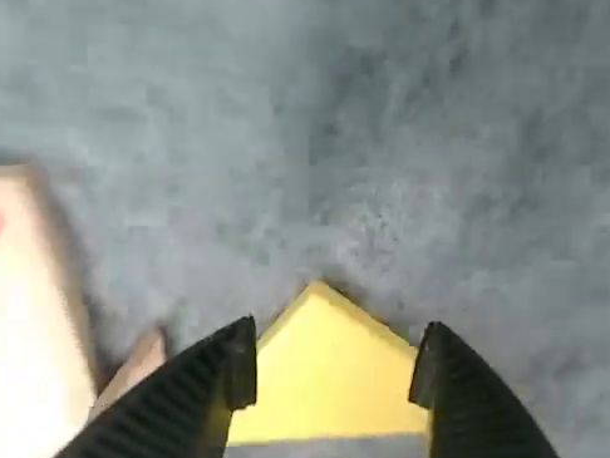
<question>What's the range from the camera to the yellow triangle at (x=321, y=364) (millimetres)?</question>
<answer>160mm</answer>
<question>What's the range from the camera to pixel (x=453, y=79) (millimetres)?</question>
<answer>130mm</answer>
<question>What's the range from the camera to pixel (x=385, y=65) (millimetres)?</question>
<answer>129mm</answer>
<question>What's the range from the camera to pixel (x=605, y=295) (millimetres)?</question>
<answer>156mm</answer>
